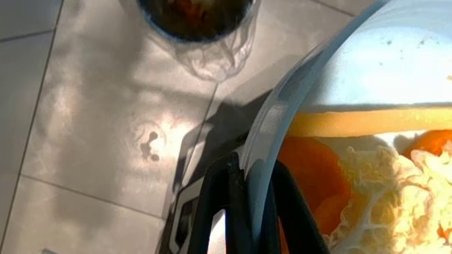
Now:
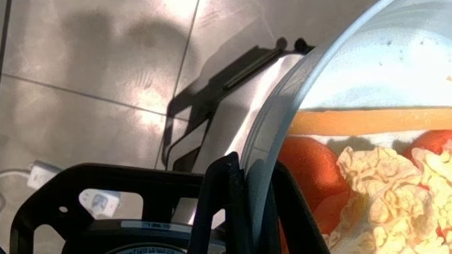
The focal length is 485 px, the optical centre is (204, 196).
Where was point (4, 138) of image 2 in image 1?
[17, 229]
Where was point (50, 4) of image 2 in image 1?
[68, 119]
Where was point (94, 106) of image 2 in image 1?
[101, 206]
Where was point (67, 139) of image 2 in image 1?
[74, 233]
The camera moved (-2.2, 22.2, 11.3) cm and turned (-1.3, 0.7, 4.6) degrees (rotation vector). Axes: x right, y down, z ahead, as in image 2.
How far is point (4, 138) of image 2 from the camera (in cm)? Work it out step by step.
Match in image 1: (17, 229)
Lens distortion: small
With the camera's turn undone = (17, 229) rotated by (1.3, -0.7, -4.6) degrees = (13, 233)
Parallax in y = 233 - 138 = 95 px
Pixels from centre = 233 - 196 = 37 px
Depth = (focal length · move down - pixels from centre · move ahead) / parallax = (485 · 22.2 - 37 · 11.3) / 95 = (10767 - 418.1) / 95 = 10348.9 / 95 = 108.9 cm
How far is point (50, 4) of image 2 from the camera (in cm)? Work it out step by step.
Match in image 1: (68, 119)
Lens distortion: small
With the camera's turn undone = (68, 119) rotated by (1.3, -0.7, -4.6) degrees = (55, 119)
Parallax in y = 119 - 4 = 115 px
Pixels from centre = 119 - 196 = -77 px
Depth = (focal length · move down - pixels from centre · move ahead) / parallax = (485 · 22.2 - (-77) · 11.3) / 115 = (10767 - (-870.1)) / 115 = 11637.1 / 115 = 101.2 cm
